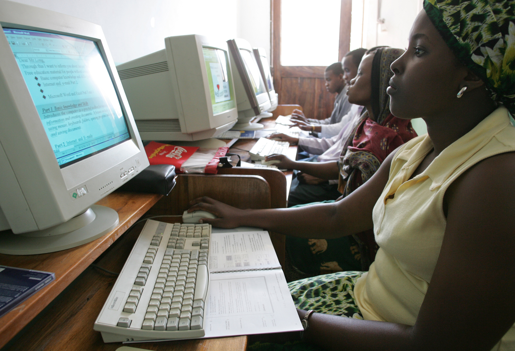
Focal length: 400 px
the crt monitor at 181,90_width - 42cm.
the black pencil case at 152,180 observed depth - 104cm.
